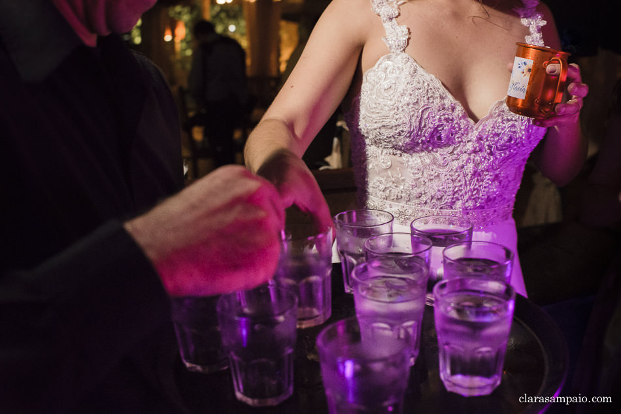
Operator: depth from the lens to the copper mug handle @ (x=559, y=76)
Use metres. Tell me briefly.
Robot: Maybe 1.008 m.
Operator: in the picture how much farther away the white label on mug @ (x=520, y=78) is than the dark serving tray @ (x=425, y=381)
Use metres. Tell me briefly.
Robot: 0.239 m more distance.
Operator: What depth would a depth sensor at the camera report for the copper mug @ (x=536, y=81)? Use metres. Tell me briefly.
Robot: Roughly 1.013 m from the viewpoint.
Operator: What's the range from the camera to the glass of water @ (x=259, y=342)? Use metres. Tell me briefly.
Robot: 0.753 m.
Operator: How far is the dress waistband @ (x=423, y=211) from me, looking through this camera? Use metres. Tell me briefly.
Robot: Around 1.305 m.
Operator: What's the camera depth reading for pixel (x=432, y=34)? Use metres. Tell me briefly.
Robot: Around 1.262 m.
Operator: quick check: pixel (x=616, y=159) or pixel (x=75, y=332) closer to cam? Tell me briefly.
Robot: Pixel (x=75, y=332) sits closer.
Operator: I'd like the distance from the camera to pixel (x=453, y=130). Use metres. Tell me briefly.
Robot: Roughly 1.250 m from the viewpoint.
